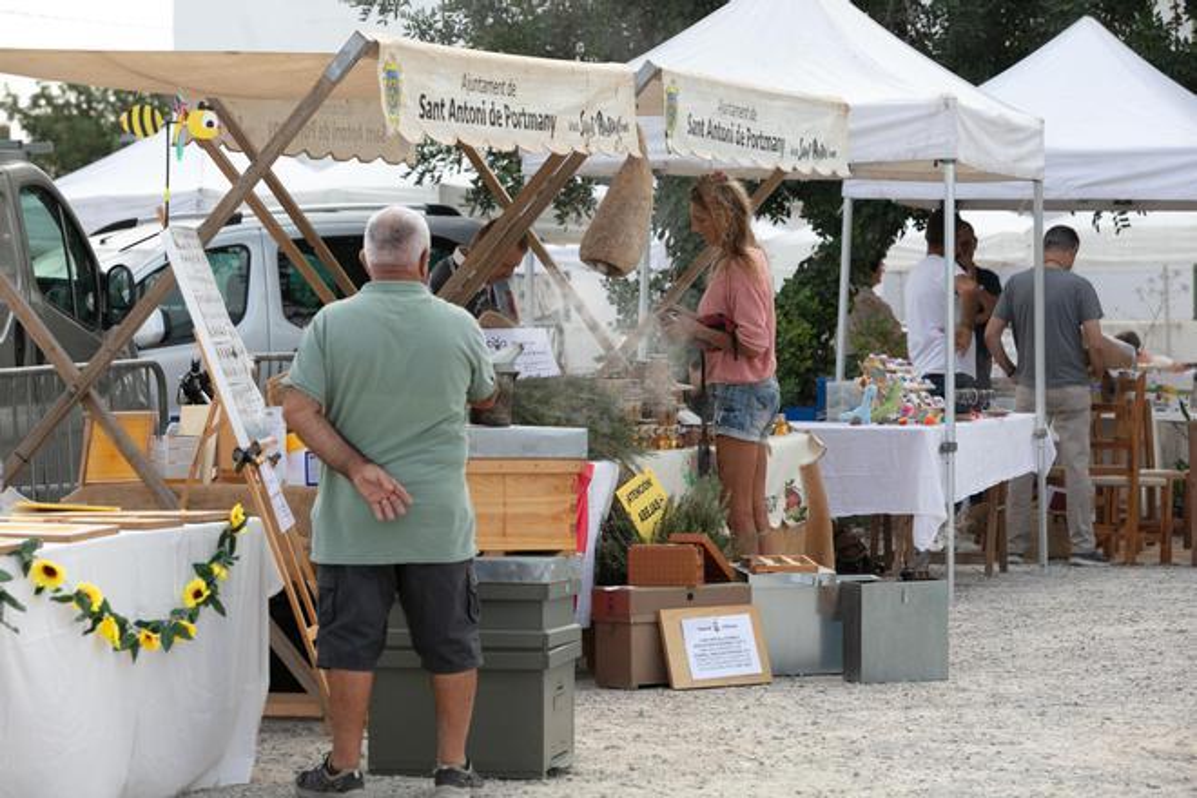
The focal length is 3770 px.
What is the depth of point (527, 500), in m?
12.224
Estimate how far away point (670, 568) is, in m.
14.263
